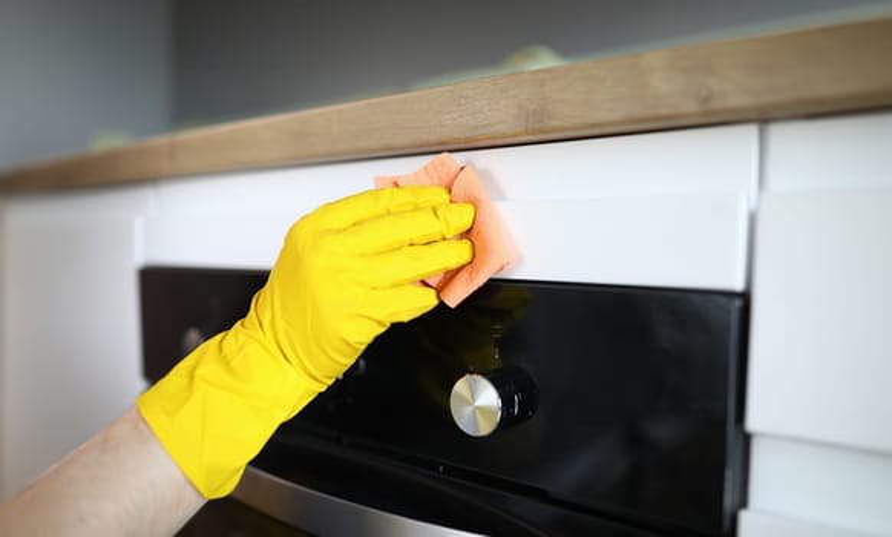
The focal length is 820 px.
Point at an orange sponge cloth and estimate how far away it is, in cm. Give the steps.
Position in the image: (478, 232)
Endpoints: (437, 155), (485, 281)
Size in the image = sqrt((485 - 437)^2 + (281 - 155)^2) = 135 px
Real size ≈ 9.7 cm
Distance = focal length * real size / size in the image = 820 * 9.7 / 135 = 58.9 cm
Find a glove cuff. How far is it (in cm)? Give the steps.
Position in the image: (223, 407)
Endpoints: (172, 457), (276, 355)
Size in the image = sqrt((276 - 172)^2 + (457 - 355)^2) = 146 px
Real size ≈ 10.7 cm
Distance = focal length * real size / size in the image = 820 * 10.7 / 146 = 60.1 cm
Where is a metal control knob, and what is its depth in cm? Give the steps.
Position in the image: (492, 401)
Endpoints: (451, 410), (535, 388)
Size in the image = sqrt((535 - 451)^2 + (410 - 388)^2) = 87 px
Real size ≈ 6.0 cm
Distance = focal length * real size / size in the image = 820 * 6.0 / 87 = 56.6 cm
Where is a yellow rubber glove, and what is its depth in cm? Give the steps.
Position in the image: (305, 326)
Endpoints: (170, 454), (443, 191)
Size in the image = sqrt((443 - 170)^2 + (454 - 191)^2) = 379 px
Real size ≈ 27.4 cm
Distance = focal length * real size / size in the image = 820 * 27.4 / 379 = 59.3 cm
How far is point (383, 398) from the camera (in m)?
0.68
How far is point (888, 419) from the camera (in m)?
0.48
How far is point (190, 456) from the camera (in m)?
0.59
